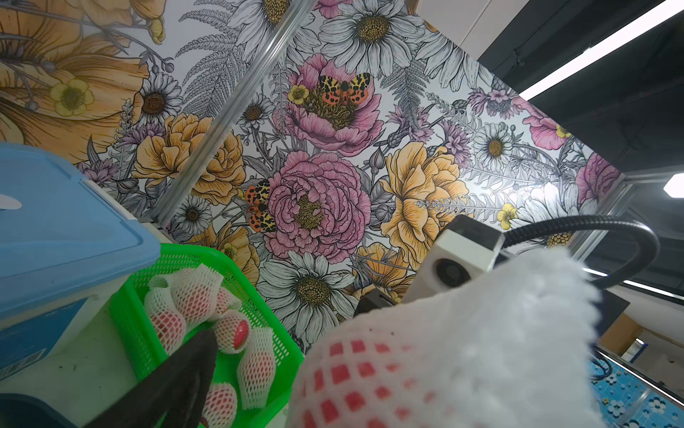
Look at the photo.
### Tell me the distance between the surface at (x=112, y=49) and the surface at (x=291, y=146).
16.7 inches or so.

### At what distance from the camera does the surface at (x=354, y=118) appear?
28.8 inches, roughly.

### Let me check the distance from the surface at (x=55, y=28) to the surface at (x=508, y=159).
Somewhere around 38.6 inches.

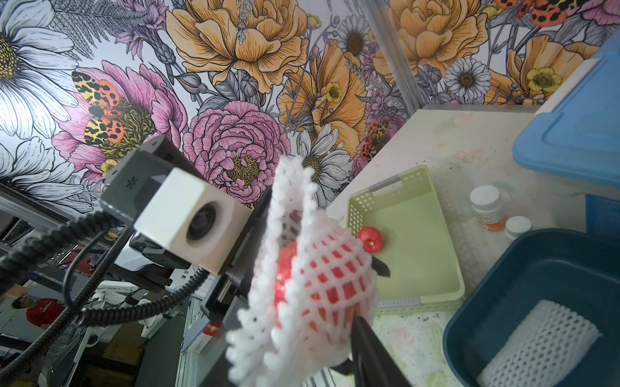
### Tell me the distance between the bare apple at pixel (x=370, y=239) and the pale green tray at pixel (x=420, y=267).
4.5 inches or so.

### At what distance from the camera does the surface at (x=135, y=161) appear?
4.0 inches, roughly.

### Let me check the distance from the surface at (x=77, y=92) to the surface at (x=135, y=161).
Somewhere around 25.1 inches.

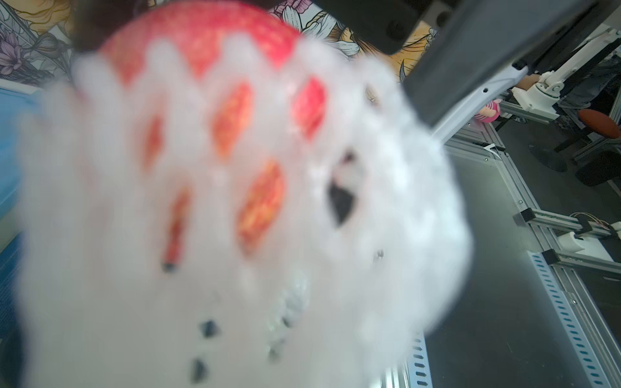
### Tell me the distance between the surface at (x=518, y=106) and the surface at (x=447, y=339).
41.7 inches or so.

### At what distance from the camera does the surface at (x=447, y=339) appear?
15.6 inches, roughly.

### Let me check the distance from the surface at (x=517, y=214) to the surface at (x=498, y=183).
Somewhere around 3.9 inches.

